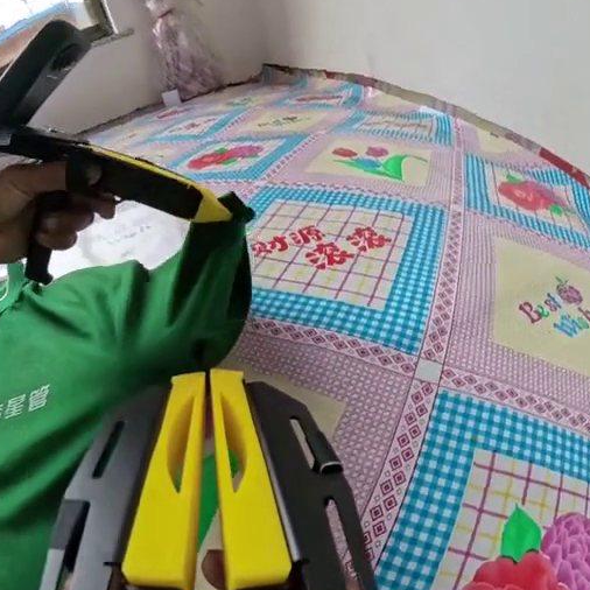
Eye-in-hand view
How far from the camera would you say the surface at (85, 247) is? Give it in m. 0.497 m
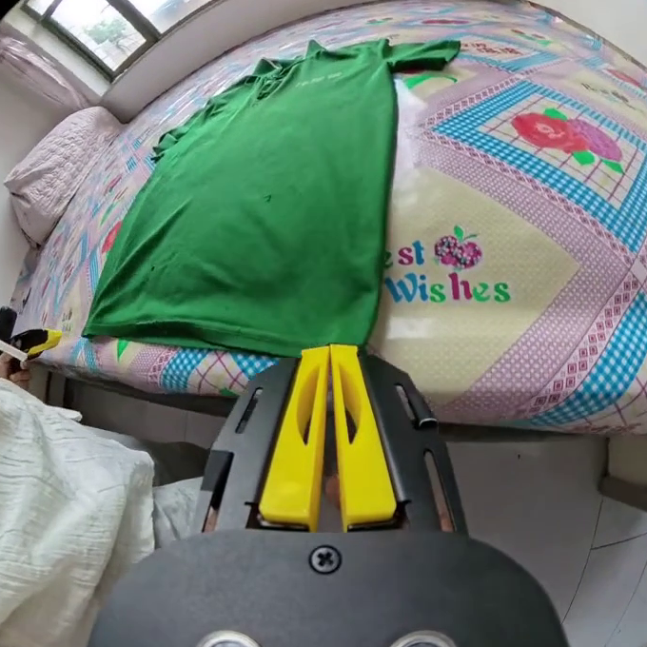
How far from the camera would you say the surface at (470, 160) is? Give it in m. 0.262 m
